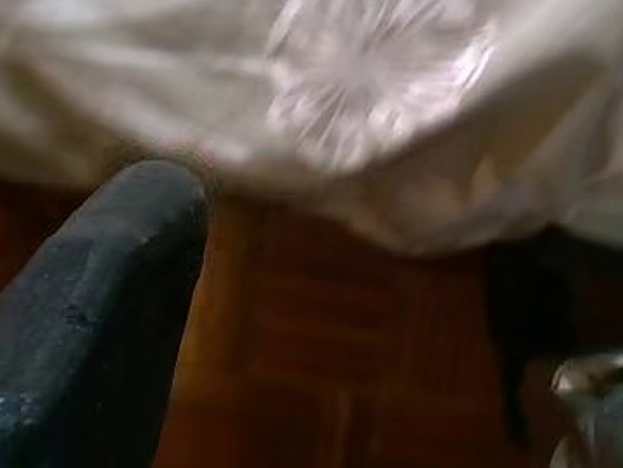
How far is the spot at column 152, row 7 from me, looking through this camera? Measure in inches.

about 9.9 in

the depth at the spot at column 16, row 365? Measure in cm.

about 6.2 cm

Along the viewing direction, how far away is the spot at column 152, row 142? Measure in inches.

about 10.6 in

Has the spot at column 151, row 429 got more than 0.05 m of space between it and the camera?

yep

